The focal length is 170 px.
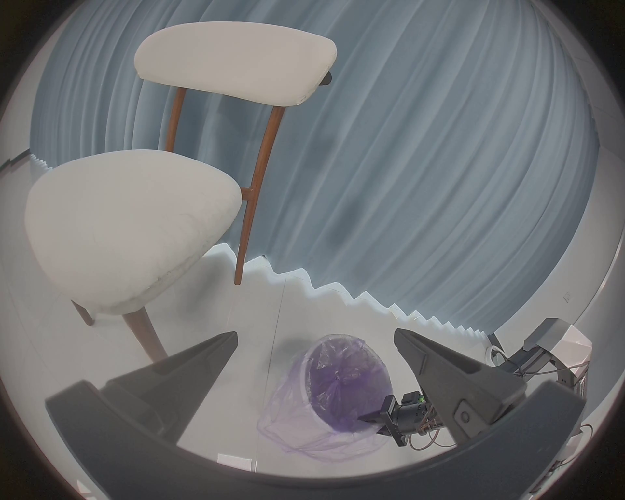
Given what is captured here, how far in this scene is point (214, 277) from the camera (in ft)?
1.978

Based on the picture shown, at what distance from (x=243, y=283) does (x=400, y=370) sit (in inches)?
31.94

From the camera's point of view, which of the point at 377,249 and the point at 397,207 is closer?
the point at 397,207

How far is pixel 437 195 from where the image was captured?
0.516 meters

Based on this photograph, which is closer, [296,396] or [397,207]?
[296,396]

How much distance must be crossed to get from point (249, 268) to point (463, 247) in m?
1.014

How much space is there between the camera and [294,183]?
57.7cm

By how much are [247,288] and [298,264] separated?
0.250 meters

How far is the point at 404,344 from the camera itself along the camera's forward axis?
2.97 inches

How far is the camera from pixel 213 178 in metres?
0.272

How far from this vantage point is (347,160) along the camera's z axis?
49.4 centimetres

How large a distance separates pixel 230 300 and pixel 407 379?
0.851m

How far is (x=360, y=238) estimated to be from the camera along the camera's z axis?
0.656 m

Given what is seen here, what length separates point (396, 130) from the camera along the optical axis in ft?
1.389

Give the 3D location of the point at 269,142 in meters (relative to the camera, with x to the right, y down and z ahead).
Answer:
(-0.097, -0.244, 0.337)

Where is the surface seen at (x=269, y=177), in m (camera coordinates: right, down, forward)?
(-0.137, -0.235, 0.509)

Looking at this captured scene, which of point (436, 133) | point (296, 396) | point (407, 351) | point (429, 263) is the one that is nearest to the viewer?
point (407, 351)

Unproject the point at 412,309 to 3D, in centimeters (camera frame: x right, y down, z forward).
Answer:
(57.7, 33.8, 85.6)

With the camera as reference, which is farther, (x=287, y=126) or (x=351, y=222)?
(x=351, y=222)

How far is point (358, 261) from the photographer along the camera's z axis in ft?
2.506

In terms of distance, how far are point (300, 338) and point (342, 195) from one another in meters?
0.545

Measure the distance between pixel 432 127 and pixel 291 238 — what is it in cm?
62.0

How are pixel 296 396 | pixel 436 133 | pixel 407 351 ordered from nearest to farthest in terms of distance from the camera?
1. pixel 407 351
2. pixel 296 396
3. pixel 436 133
